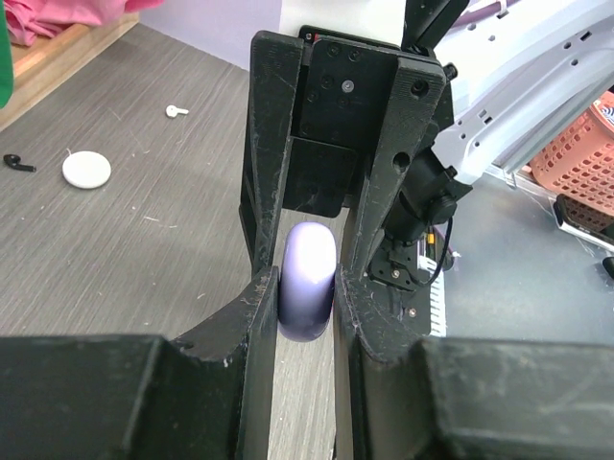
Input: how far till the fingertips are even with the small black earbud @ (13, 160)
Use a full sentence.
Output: The remaining forward travel before the fingers are even with the small black earbud @ (13, 160) is 0.243 m.
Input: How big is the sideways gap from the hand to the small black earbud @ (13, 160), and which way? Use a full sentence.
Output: The off-center distance of the small black earbud @ (13, 160) from the gripper centerline is 0.327 m to the left.
